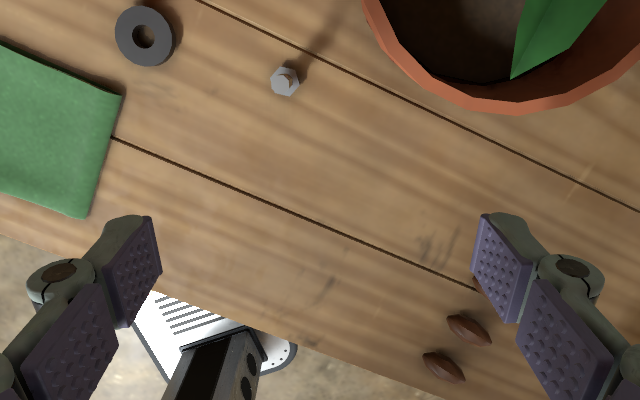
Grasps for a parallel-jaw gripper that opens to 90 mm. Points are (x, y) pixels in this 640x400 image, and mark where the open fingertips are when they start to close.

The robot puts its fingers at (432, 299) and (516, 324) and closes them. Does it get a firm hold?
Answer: No

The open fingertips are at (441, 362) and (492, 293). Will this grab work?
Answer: No

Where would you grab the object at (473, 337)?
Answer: [[458, 345], [474, 306]]

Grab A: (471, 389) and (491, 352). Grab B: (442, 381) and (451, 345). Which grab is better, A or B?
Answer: B

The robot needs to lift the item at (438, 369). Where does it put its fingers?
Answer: [[436, 381], [447, 344]]

